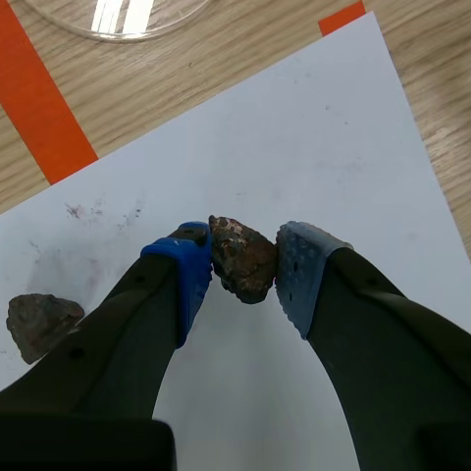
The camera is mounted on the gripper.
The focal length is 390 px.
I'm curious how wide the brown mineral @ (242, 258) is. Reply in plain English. A gripper closing on the brown mineral @ (242, 258) needs an opening of about 23 mm.
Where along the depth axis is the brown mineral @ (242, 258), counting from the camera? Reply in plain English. The image puts the brown mineral @ (242, 258) at a depth of 129 mm.
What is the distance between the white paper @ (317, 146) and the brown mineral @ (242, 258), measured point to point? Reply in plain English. The brown mineral @ (242, 258) lies at a distance from the white paper of about 59 mm.
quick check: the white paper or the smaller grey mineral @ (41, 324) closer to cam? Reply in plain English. Measured from the camera, the closer of the white paper and the smaller grey mineral @ (41, 324) is the smaller grey mineral.
